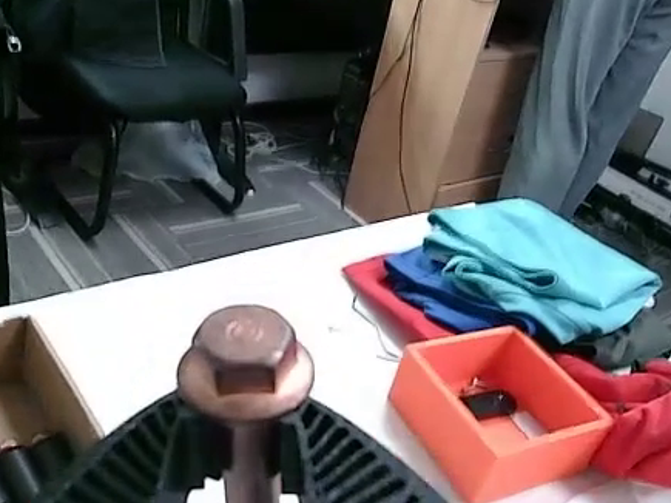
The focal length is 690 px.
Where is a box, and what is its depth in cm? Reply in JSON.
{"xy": [488, 457], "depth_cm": 41.8}
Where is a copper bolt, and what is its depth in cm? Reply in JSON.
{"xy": [244, 372], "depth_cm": 12.1}
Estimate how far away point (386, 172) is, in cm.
208.1
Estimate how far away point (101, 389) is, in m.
0.467
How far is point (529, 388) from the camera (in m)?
0.510
